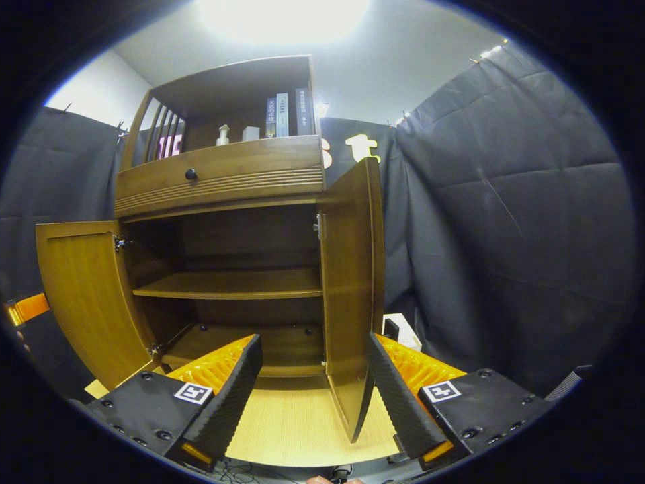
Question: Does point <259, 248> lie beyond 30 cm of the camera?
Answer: yes

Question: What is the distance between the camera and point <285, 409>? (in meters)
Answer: It's about 0.408 m away.

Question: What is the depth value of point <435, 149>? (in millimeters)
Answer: 948 mm from the camera.

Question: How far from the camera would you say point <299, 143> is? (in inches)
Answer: Close to 16.9 in.

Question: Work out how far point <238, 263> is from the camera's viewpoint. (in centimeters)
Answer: 75.4 cm from the camera.

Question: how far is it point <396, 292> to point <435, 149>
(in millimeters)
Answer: My estimate is 978 mm.

